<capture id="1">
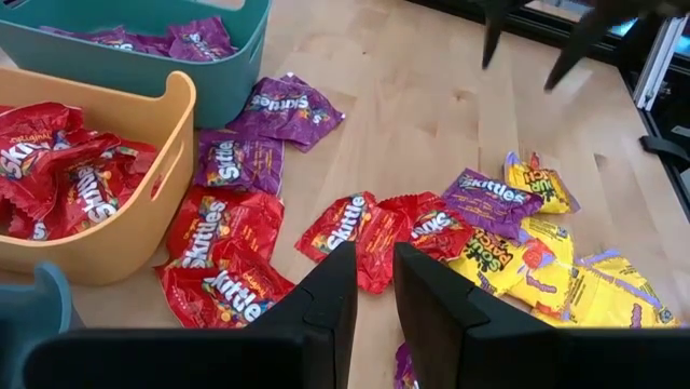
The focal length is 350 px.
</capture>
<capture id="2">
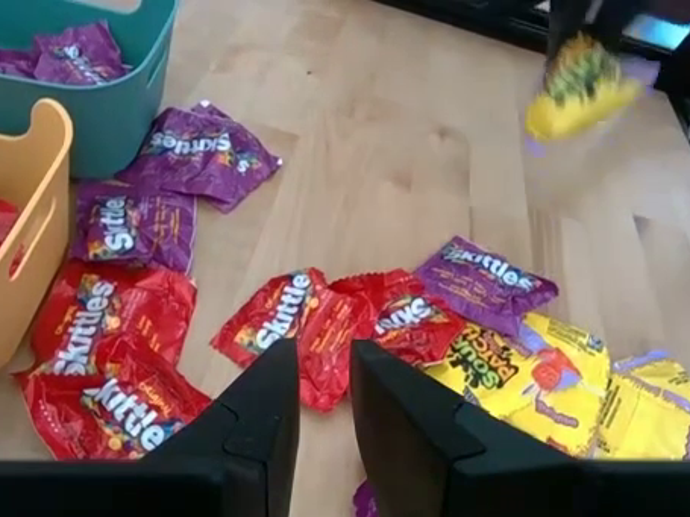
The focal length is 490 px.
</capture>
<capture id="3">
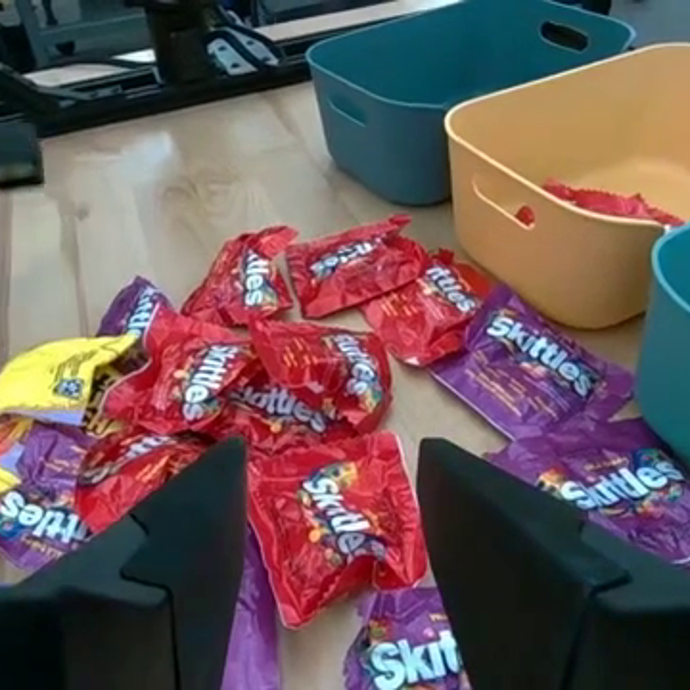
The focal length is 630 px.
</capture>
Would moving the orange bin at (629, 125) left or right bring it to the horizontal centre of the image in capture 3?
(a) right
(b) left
(b) left
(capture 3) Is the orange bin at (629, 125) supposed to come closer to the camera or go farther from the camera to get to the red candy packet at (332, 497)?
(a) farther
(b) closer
(b) closer
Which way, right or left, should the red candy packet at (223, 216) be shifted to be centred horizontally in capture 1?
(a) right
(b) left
(a) right
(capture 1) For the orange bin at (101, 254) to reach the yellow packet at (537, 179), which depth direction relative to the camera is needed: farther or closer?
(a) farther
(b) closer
(a) farther
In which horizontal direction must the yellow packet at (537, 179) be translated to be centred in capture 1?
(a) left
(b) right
(a) left
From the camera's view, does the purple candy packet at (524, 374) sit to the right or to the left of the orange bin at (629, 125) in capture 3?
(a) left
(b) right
(a) left
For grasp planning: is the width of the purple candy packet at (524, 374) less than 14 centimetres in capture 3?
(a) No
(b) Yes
(b) Yes
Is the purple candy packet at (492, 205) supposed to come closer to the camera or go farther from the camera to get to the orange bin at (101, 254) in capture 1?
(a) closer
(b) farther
(a) closer
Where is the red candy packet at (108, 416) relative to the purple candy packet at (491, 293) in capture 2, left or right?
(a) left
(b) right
(a) left
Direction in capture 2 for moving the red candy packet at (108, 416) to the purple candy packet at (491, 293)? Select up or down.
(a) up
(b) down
(a) up
